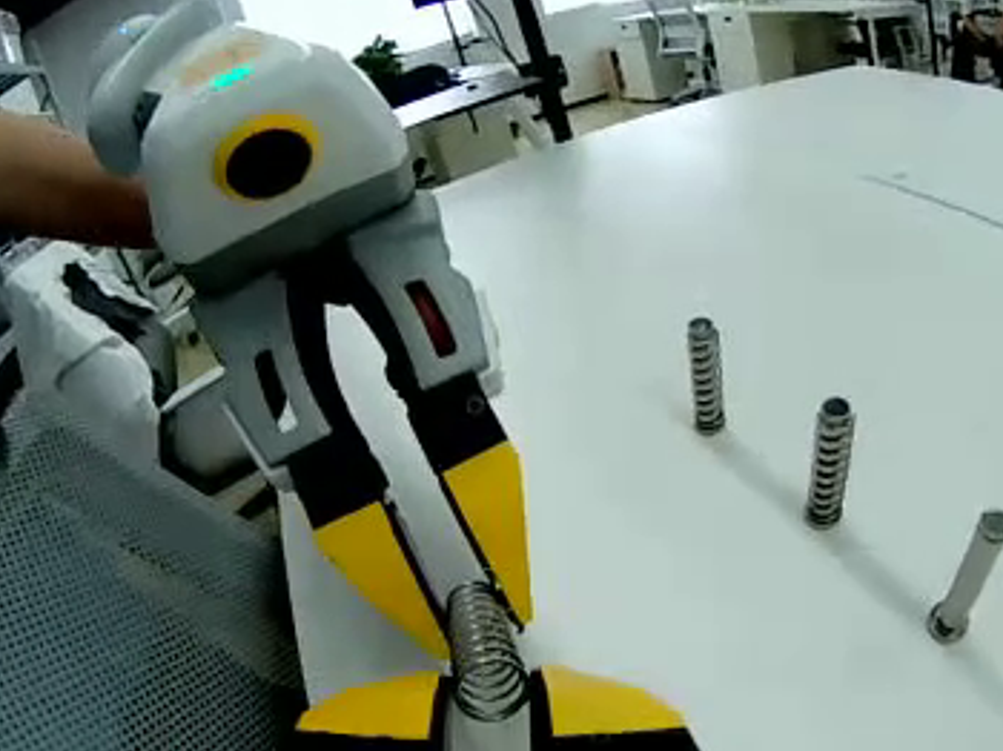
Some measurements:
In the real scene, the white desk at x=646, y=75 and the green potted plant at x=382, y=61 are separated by 2.266 m, point to point.
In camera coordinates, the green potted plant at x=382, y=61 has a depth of 2.716 m.
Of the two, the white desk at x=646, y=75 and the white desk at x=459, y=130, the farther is the white desk at x=646, y=75.
